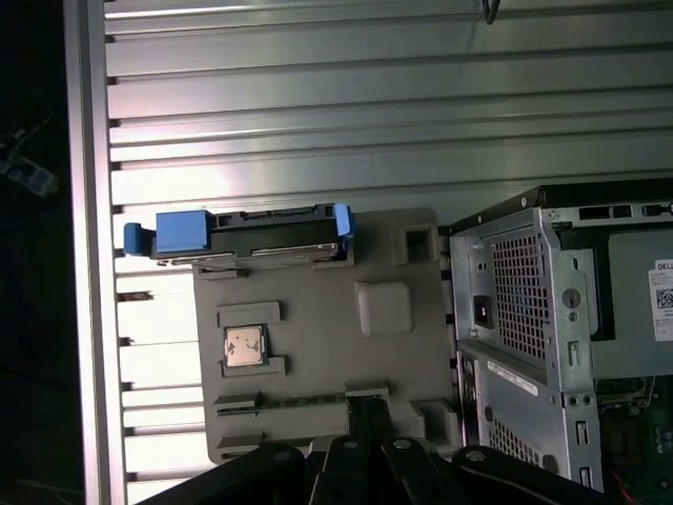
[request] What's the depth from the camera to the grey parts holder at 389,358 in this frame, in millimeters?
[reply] Approx. 365 millimeters.
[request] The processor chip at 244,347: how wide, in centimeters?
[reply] Approx. 3.5 centimeters.
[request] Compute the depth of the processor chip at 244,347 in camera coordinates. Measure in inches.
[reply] Approx. 13.9 inches.
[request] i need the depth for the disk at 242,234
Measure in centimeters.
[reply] Approx. 21.9 centimeters.
